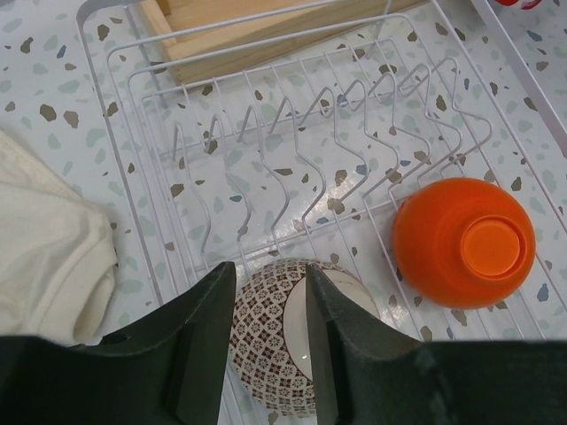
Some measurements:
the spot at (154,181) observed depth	324 mm
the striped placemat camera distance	Not in this picture
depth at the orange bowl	246 mm
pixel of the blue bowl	Not found
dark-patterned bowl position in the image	(270,350)
